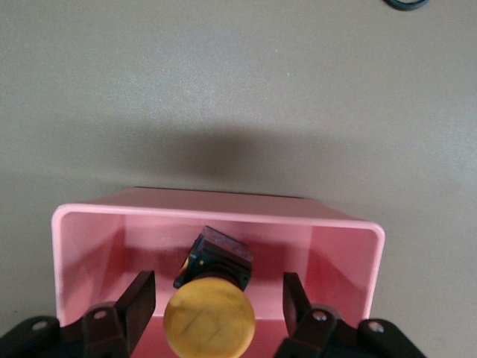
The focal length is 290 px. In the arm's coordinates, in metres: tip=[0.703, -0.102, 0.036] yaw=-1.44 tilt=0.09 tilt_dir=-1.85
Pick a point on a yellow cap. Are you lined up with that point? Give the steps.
Yellow cap: at (210, 323)
Spot straight below the gripper: (221, 285)
Gap right in the image ≈ -0.005 m
Gap up in the image ≈ 0.009 m, after correcting for the viewing angle (in raw pixels, the point is below the landing spot)
Image right, in the arm's axes = (cos(yaw), sin(yaw)) = (cos(-1.44), sin(-1.44)) = (0.130, -0.991)
Image up, in the arm's axes = (-sin(yaw), cos(yaw)) = (0.991, 0.130)
Move = gap right × image right + gap up × image up = -0.005 × (0.130, -0.991) + 0.009 × (0.991, 0.130) = (0.008, 0.006) m
Target = tip + move = (0.703, -0.102) + (0.008, 0.006) = (0.711, -0.096) m
Length of the move = √(0.008² + 0.006²) = 0.010 m
Lined up (within 0.02 m)? 0.010 < 0.02, so yes
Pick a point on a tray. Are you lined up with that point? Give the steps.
Tray: at (83, 246)
Spot straight below the gripper: (221, 285)
Gap right in the image ≈ -0.064 m
Gap up in the image ≈ 0.033 m
Image right, in the arm's axes = (cos(yaw), sin(yaw)) = (cos(-1.44), sin(-1.44)) = (0.130, -0.991)
Image up, in the arm's axes = (-sin(yaw), cos(yaw)) = (0.991, 0.130)
Move = gap right × image right + gap up × image up = -0.064 × (0.130, -0.991) + 0.033 × (0.991, 0.130) = (0.024, 0.068) m
Target = tip + move = (0.703, -0.102) + (0.024, 0.068) = (0.727, -0.034) m
Length of the move = √(0.024² + 0.068²) = 0.072 m
Lined up (within 0.02 m)? 0.072 ≥ 0.02, so no
